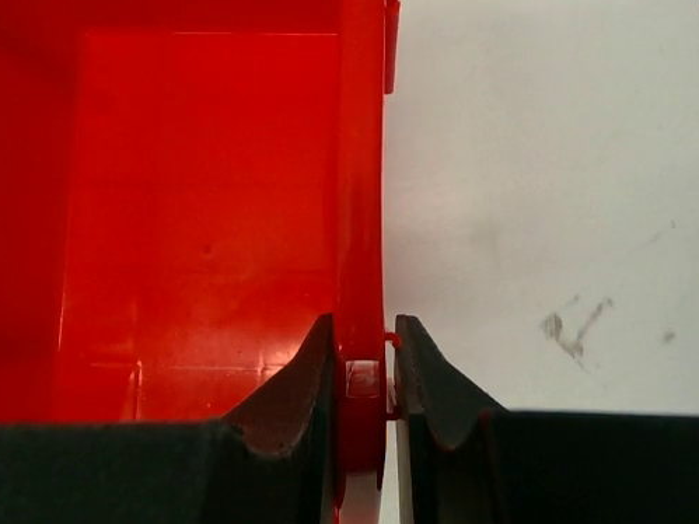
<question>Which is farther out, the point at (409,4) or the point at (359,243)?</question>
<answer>The point at (409,4) is farther.</answer>
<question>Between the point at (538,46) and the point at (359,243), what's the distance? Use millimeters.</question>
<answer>About 191 mm.</answer>
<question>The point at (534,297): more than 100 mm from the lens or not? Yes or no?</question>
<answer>yes</answer>
